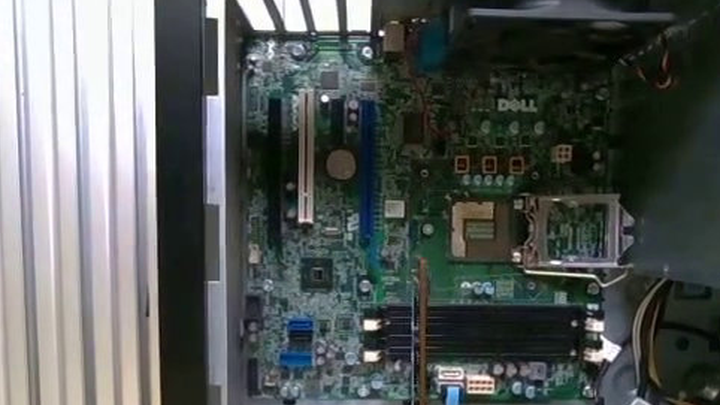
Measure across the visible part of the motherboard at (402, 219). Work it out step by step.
Actual span ≈ 24.1 cm
Endpoints: (247, 219), (616, 219)
Apparent span = 616 - 247 = 369 px
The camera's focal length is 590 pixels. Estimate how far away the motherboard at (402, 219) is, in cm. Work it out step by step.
Depth = focal length * actual span / apparent span = 590 * 24.1 / 369 = 38.5 cm
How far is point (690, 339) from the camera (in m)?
0.419
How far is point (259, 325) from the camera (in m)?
0.396
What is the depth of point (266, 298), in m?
0.400
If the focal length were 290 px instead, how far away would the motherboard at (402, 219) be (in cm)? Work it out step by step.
Depth = focal length * actual span / apparent span = 290 * 24.1 / 369 = 18.9 cm
